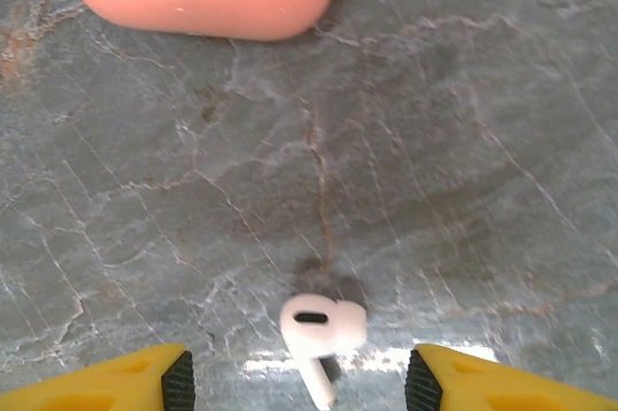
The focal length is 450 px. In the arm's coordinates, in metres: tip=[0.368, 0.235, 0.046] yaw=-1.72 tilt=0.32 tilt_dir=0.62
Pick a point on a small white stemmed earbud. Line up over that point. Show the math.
Small white stemmed earbud: pixel (320, 325)
Spot straight below the gripper: (313, 329)
Offset right in the image ≈ 0.002 m
Offset up in the image ≈ 0.000 m
Image right, in the arm's axes = (cos(yaw), sin(yaw)) = (cos(-1.72), sin(-1.72)) = (-0.149, -0.989)
Image up, in the arm's axes = (-sin(yaw), cos(yaw)) = (0.989, -0.149)
Move = offset right × image right + offset up × image up = 0.002 × (-0.149, -0.989) + 0.000 × (0.989, -0.149) = (0.000, -0.002) m
Goal = tip + move = (0.368, 0.235) + (0.000, -0.002) = (0.368, 0.233) m
Distance to move = √(0.000² + (-0.002)²) = 0.002 m
Lined up already (within 0.02 m)? 0.002 < 0.02, so yes
